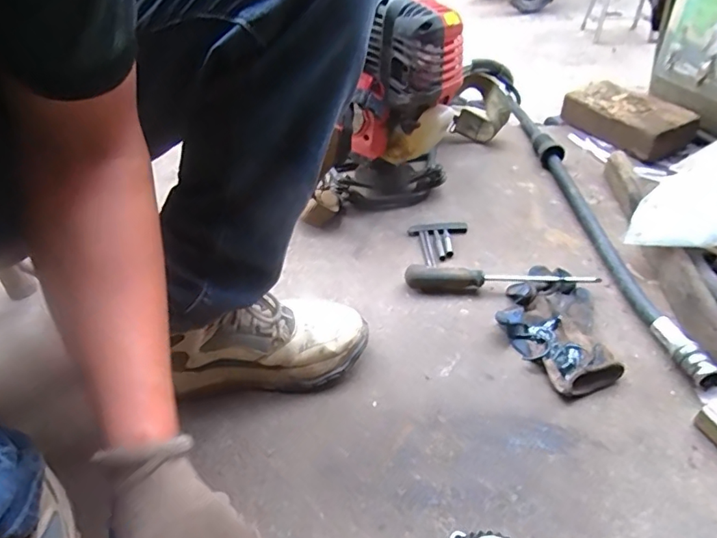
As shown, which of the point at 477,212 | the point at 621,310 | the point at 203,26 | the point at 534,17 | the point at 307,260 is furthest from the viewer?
the point at 534,17

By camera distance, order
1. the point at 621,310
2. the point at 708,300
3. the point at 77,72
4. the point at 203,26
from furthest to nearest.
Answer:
the point at 621,310
the point at 708,300
the point at 203,26
the point at 77,72

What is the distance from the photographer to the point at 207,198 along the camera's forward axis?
0.429 metres

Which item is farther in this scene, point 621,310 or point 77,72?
point 621,310

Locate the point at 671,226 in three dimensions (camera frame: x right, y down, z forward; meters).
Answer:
(0.407, -0.055, 0.640)

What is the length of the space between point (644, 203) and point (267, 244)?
522 mm

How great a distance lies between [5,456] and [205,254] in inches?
8.23

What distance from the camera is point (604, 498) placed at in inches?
18.11

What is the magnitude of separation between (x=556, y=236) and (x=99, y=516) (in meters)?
0.706

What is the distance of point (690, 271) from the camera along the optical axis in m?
0.604

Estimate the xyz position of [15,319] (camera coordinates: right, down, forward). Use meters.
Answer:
(-0.477, 0.069, 0.683)

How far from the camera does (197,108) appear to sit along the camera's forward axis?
0.411 metres

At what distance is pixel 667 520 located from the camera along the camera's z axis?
44.1 cm

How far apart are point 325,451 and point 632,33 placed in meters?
2.104

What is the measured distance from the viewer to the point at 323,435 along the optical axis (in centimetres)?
53.0

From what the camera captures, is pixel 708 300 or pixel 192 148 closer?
pixel 192 148

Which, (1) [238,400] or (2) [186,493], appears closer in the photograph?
(2) [186,493]

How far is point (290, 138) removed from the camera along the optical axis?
410 mm

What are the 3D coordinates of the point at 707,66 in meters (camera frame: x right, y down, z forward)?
(0.595, -0.346, 0.838)

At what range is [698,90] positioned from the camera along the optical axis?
0.865m

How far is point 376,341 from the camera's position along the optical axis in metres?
0.621

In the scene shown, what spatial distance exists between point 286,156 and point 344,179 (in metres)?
0.419

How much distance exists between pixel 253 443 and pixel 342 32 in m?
0.410
